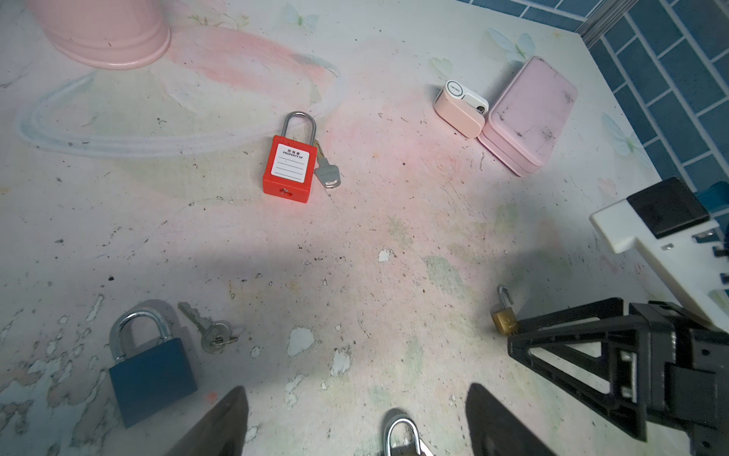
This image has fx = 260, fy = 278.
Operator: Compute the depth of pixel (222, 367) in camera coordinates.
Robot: About 7.0 in from the camera.
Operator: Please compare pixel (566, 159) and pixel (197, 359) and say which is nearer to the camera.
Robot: Going with pixel (197, 359).
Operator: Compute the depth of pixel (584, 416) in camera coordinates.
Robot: Roughly 9.7 in from the viewpoint.
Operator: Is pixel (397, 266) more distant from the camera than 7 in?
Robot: yep
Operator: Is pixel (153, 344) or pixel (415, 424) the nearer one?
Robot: Pixel (153, 344) is nearer the lens.
